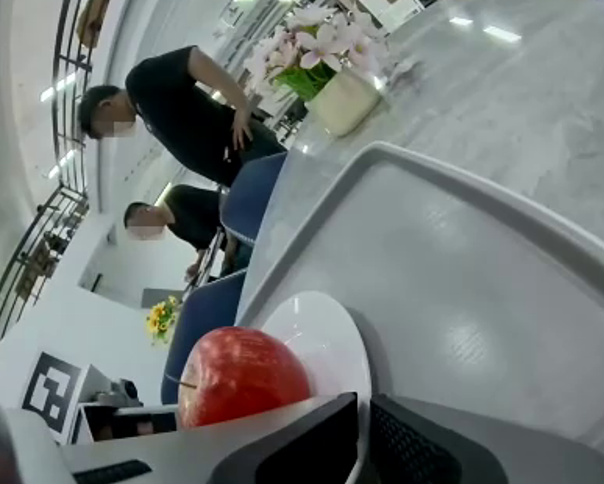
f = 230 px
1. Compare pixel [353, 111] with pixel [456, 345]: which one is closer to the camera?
Of pixel [456, 345] and pixel [353, 111], the one nearer the lens is pixel [456, 345].
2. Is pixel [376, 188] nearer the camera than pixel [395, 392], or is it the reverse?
Of pixel [376, 188] and pixel [395, 392], nearest the camera position is pixel [395, 392].
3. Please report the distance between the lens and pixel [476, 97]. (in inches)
Pixel [476, 97] lies at roughly 6.5 inches from the camera.
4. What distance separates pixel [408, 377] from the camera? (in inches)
The estimated depth of pixel [408, 377] from the camera is 3.8 inches.
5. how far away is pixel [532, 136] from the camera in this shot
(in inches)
Pixel [532, 136] has a depth from the camera of 4.1 inches.
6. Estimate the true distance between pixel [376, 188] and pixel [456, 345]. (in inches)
Pixel [456, 345] lies at a distance from pixel [376, 188] of about 5.7 inches.
